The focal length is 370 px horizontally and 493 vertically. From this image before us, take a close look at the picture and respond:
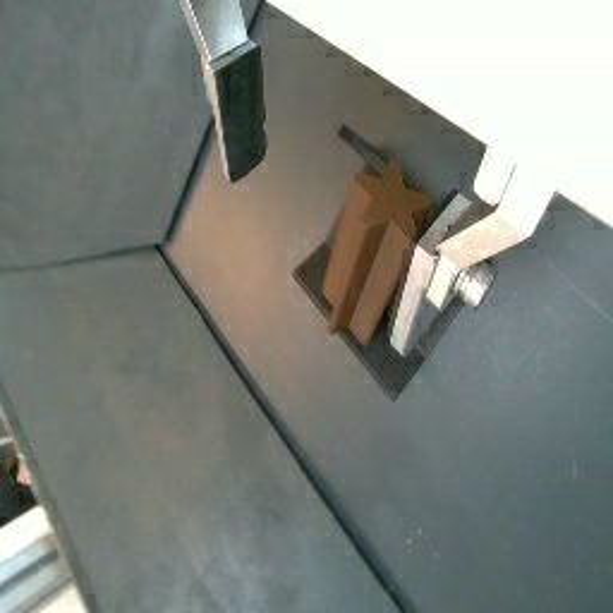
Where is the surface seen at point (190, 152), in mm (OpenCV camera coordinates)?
(-121, -129, 414)

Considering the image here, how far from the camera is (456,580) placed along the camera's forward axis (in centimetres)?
31.7

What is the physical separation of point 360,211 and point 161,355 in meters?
0.272

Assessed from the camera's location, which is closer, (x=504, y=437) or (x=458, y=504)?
(x=504, y=437)

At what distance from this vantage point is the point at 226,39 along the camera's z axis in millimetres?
131

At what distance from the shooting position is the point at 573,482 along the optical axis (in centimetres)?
27.1

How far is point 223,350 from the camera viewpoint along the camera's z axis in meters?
0.430

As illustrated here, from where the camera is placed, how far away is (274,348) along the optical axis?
39.4 centimetres

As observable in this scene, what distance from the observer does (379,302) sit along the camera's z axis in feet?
0.881

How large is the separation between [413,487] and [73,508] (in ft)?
1.059

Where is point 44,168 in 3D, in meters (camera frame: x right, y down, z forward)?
(-0.283, -0.114, 0.410)

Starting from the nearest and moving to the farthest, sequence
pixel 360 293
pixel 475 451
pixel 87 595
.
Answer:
pixel 360 293 < pixel 475 451 < pixel 87 595

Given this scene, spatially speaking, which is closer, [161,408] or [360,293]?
[360,293]

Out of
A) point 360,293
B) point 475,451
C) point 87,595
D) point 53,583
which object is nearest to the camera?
point 360,293

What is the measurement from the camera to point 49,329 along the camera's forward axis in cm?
42.6

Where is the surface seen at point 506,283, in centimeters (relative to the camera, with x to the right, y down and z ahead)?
(15.8, -1.3, 28.3)

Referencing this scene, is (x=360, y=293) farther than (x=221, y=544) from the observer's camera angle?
No

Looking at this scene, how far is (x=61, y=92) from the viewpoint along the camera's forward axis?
381 mm

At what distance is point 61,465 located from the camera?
373 millimetres

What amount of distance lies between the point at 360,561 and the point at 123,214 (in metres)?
0.381

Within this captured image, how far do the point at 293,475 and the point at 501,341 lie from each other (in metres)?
0.213

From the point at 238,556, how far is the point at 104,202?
32.6 centimetres

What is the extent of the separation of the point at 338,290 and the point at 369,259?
0.056 metres
